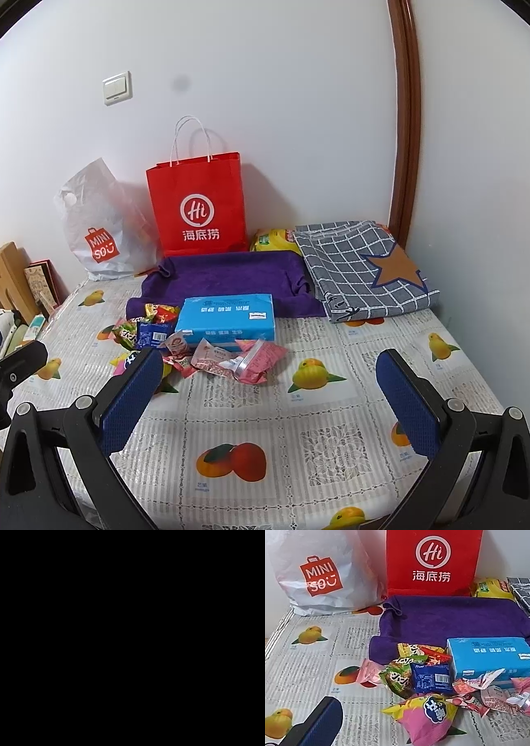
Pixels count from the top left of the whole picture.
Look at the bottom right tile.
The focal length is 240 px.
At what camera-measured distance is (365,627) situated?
54.7 centimetres

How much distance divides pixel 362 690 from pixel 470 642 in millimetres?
204

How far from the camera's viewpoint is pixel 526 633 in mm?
478

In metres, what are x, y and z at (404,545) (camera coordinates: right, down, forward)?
(0.010, -0.218, 0.531)

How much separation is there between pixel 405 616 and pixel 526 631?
290 mm

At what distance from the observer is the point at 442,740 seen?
30.5cm

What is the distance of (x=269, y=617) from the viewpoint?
0.771 m

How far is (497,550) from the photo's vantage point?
2.071ft

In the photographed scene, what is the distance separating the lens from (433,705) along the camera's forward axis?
0.931 feet

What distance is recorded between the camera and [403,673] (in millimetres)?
356

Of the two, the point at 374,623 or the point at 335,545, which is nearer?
the point at 335,545

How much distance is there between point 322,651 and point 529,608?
1.628 feet

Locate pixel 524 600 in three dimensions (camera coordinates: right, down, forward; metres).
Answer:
(0.324, -0.097, 0.535)

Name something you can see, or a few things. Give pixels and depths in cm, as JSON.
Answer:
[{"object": "purple towel", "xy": [457, 621], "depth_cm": 55.5}, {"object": "dark blue packet", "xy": [431, 678], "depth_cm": 33.6}, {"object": "white plastic bag", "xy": [319, 564], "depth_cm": 51.1}, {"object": "yellow packet", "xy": [491, 587], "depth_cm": 62.4}, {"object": "red paper bag", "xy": [434, 548], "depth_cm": 53.2}, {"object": "blue box", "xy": [493, 659], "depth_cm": 36.2}]

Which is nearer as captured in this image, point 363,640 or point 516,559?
point 363,640

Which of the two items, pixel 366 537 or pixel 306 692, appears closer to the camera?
pixel 306 692

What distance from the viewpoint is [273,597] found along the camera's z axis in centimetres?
72.3

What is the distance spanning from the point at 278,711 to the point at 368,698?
160 mm
